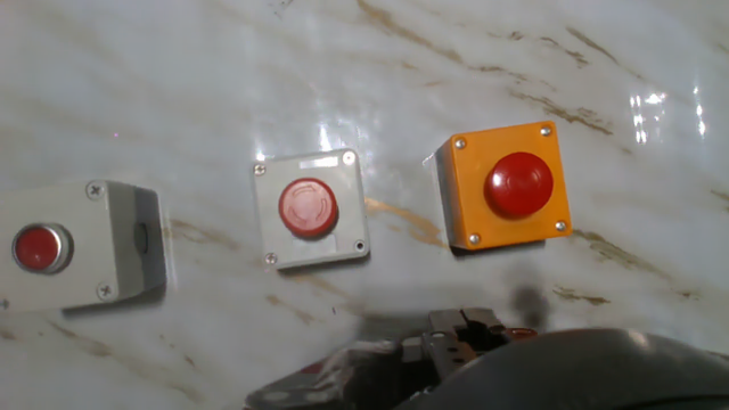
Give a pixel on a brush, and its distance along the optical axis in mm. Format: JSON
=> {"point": null, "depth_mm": null}
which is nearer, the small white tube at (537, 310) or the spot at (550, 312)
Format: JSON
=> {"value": null}
